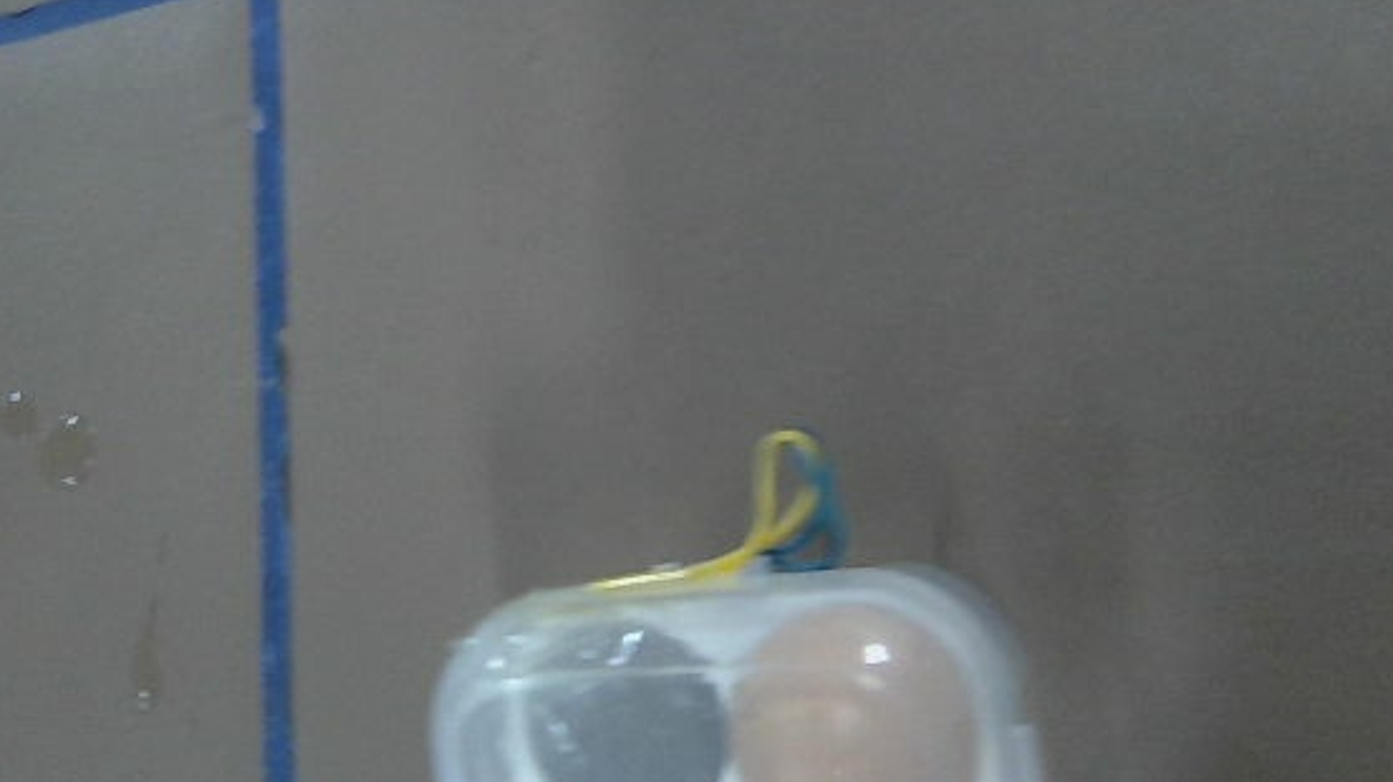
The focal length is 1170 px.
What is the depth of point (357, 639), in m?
0.30
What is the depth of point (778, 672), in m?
0.20
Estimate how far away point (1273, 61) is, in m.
0.22
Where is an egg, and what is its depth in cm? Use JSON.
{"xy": [851, 717], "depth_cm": 18.8}
